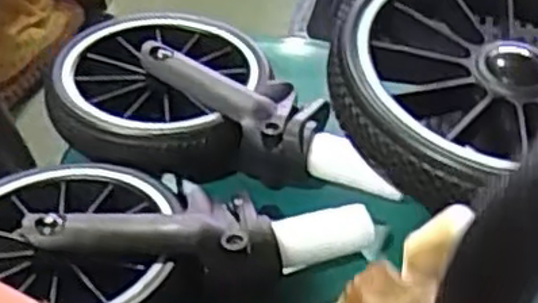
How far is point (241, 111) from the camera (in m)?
0.613
